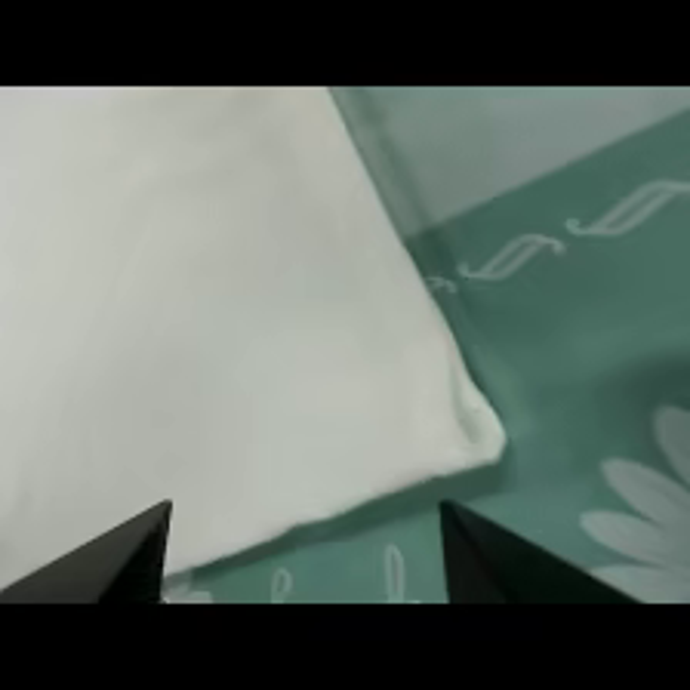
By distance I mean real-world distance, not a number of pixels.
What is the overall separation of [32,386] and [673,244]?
0.340 meters

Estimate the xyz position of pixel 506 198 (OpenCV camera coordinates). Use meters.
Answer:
(0.062, -0.055, 0.210)

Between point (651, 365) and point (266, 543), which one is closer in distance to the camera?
point (651, 365)

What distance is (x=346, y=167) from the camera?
0.788 ft

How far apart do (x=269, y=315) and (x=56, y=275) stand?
5.53 inches

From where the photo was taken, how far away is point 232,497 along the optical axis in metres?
0.331

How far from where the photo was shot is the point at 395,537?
277 millimetres

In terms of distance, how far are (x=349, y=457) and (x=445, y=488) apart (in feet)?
0.134

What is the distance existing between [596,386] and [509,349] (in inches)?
1.10

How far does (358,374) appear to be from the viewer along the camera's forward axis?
26.4 cm

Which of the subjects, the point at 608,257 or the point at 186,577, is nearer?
the point at 608,257

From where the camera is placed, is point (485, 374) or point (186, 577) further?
point (186, 577)

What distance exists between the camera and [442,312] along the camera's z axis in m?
0.234

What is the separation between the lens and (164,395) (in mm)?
339

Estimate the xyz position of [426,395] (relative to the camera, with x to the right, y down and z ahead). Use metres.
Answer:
(0.045, 0.004, 0.248)

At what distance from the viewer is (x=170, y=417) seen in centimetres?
34.1

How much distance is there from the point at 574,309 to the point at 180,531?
23.5 centimetres

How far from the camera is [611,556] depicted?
22.3 centimetres

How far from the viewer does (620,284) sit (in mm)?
198

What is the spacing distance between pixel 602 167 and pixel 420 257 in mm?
61

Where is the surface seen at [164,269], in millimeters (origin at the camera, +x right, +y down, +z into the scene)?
(-59, -50, 311)
